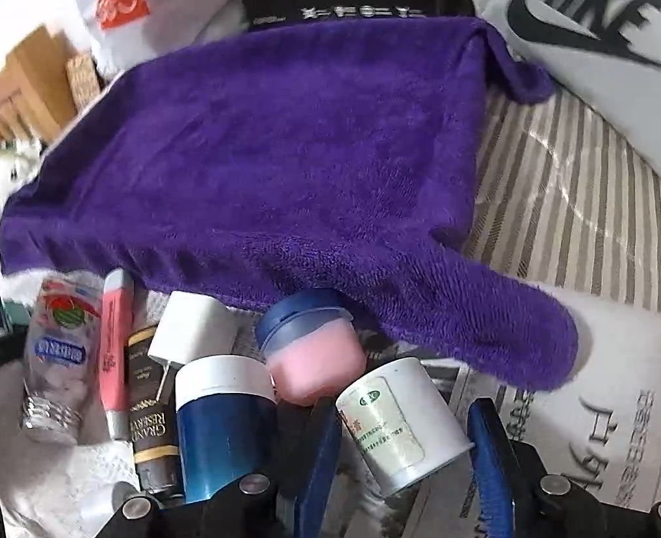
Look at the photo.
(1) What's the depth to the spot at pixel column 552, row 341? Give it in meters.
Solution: 0.11 m
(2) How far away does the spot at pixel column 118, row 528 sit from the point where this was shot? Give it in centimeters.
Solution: 6 cm
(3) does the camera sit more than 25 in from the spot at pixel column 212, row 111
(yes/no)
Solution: no
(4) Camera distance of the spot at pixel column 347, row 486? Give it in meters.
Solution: 0.12 m
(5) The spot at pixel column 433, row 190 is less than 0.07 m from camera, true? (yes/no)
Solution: no
